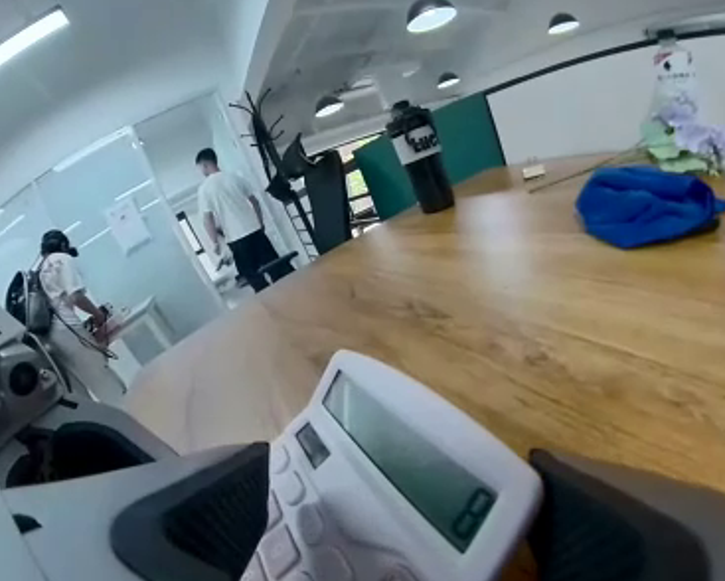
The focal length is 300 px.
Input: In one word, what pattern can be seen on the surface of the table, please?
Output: Woodgrain
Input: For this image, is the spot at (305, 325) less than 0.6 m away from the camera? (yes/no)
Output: yes
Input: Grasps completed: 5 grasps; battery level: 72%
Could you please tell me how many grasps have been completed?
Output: 5 grasps have been completed.
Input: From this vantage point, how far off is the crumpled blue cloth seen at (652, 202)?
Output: It's roughly 0.173 m from the lens.
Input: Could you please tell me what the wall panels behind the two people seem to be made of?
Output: They seem to be made of glass.
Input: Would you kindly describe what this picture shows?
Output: A gripper holds a white calculator at a table with a dark bottle, a blue cloth and flowers on it, while two people stand in the background of an office-like room.
